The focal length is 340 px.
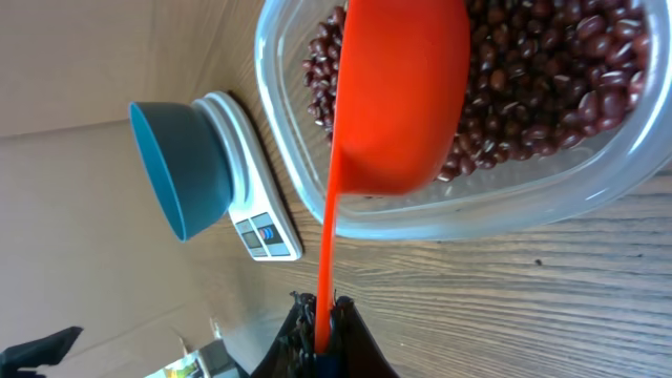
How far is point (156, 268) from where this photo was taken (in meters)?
1.057

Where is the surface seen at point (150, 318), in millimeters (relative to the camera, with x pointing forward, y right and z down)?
(1034, -558, 400)

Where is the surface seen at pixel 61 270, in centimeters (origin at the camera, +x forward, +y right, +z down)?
(91.0, -73.3, 22.3)

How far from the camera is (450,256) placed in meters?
0.213

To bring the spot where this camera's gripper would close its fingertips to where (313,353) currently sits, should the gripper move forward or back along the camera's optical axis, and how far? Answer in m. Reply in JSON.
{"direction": "back", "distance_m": 0.031}

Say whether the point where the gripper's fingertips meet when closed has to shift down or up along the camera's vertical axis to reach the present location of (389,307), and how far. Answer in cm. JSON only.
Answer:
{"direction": "down", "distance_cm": 6.5}

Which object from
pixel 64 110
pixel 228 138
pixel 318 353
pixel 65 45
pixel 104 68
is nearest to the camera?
pixel 318 353

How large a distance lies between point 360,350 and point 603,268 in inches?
5.45

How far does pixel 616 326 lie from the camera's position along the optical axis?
0.487 feet

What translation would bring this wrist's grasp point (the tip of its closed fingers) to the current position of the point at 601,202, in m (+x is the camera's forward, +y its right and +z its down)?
(-0.018, 0.061, -0.032)

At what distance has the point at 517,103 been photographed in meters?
0.125

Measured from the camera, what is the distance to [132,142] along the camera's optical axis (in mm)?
1049

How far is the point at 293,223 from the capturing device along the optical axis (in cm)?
38.1

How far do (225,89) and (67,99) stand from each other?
59.8 cm

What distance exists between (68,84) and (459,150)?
34.03 inches

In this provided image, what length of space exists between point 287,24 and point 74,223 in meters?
1.060

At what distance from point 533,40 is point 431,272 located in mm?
157

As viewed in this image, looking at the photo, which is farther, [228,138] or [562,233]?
[228,138]

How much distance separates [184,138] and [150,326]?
0.936m

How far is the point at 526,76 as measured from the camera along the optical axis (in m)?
0.121

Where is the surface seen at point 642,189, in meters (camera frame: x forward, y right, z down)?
(0.127, 0.116, 0.001)

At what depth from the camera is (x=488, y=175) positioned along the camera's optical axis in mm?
140

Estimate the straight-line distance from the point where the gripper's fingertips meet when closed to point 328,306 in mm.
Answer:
21

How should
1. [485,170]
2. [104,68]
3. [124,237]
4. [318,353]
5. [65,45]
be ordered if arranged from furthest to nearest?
1. [124,237]
2. [104,68]
3. [65,45]
4. [485,170]
5. [318,353]

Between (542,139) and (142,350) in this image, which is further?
(142,350)

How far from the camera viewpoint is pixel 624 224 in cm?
13.5
